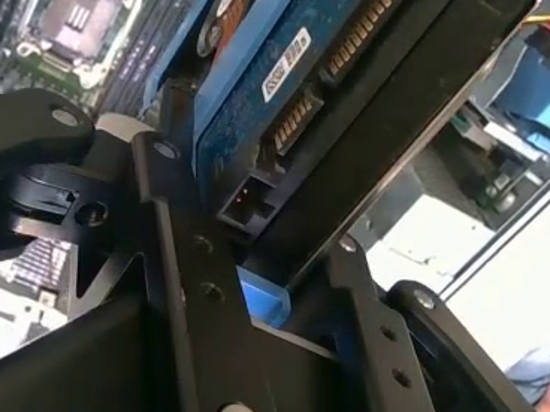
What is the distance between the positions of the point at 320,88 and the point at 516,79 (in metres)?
0.340

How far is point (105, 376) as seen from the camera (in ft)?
0.237

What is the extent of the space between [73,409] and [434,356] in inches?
2.75

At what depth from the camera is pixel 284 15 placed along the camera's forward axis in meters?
0.122

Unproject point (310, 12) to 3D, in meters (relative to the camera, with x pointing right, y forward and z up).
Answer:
(0.007, 0.113, 0.037)

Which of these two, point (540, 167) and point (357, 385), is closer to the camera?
point (357, 385)

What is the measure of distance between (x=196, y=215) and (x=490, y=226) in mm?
359

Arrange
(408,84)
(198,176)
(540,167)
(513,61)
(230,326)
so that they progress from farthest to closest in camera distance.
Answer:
(540,167), (513,61), (198,176), (408,84), (230,326)

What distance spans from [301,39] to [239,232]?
0.130 feet

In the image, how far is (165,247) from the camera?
87 mm

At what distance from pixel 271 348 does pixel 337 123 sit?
0.134ft

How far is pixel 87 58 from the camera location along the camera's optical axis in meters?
0.469

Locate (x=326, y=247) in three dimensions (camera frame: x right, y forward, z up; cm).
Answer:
(1.0, 11.9, -0.8)

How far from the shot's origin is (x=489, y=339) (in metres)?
0.731

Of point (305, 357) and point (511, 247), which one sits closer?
point (305, 357)

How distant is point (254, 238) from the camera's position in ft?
0.395

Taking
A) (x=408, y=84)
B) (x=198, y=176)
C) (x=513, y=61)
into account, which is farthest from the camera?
(x=513, y=61)

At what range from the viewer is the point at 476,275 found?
436 millimetres

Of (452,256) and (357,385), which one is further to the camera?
(452,256)

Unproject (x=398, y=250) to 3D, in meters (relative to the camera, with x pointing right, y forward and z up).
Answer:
(0.083, 0.418, -0.029)

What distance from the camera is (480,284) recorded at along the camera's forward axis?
44.3cm

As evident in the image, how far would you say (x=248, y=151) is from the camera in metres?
0.114

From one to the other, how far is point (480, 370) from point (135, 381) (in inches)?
2.48
